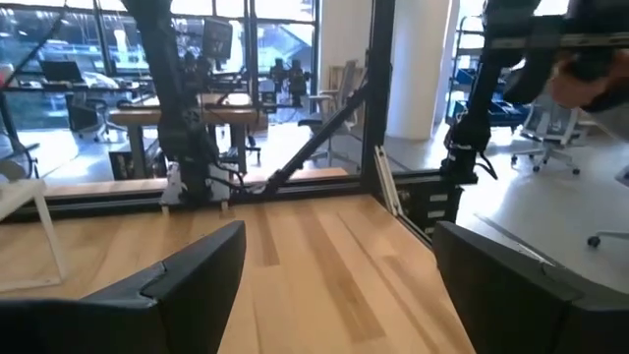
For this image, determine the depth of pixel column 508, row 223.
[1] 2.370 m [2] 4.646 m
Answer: 1
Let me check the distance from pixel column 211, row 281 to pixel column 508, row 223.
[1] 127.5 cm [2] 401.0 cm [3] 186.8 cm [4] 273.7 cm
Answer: 4
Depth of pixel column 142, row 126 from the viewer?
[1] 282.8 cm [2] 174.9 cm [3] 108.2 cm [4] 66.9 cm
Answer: 2
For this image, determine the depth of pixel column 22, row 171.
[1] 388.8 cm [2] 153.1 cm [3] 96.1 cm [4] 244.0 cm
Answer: 4
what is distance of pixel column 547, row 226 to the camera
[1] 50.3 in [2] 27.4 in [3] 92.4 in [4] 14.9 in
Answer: 3
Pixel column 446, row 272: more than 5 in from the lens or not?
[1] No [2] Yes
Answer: 1
